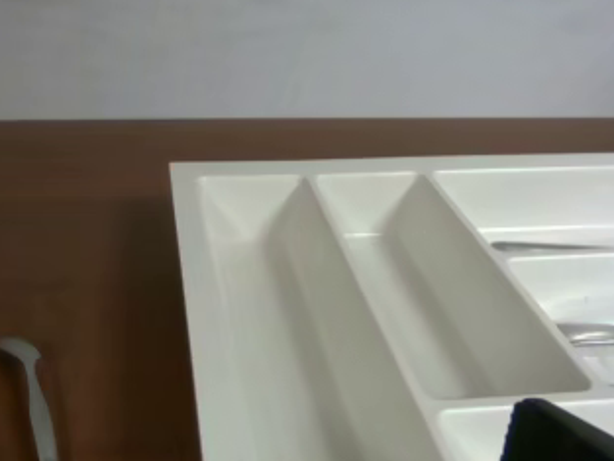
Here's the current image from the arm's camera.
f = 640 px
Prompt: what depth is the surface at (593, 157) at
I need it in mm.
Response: 487

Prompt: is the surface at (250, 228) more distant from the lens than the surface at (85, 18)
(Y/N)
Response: N

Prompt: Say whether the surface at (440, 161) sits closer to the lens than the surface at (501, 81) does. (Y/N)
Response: Y

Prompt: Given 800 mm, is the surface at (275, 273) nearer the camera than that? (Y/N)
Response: Y

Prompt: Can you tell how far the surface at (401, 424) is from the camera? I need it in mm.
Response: 292

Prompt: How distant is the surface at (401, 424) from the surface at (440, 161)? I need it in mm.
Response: 222

